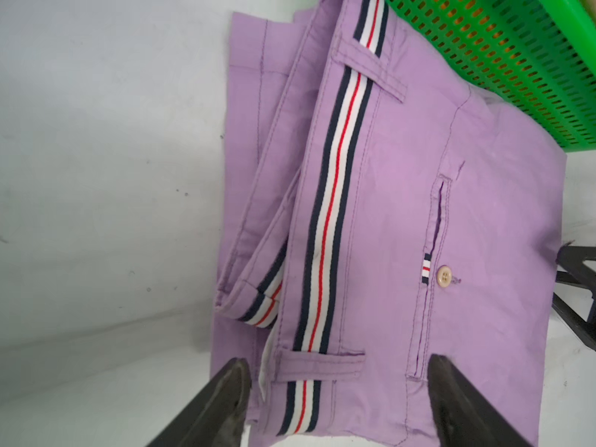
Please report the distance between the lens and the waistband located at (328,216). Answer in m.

0.141 m

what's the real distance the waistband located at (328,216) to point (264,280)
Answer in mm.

48 mm

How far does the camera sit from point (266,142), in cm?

14.5 cm

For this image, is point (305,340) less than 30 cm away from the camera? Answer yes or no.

Yes

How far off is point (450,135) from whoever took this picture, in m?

0.180 m

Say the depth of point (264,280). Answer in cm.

13.5 cm

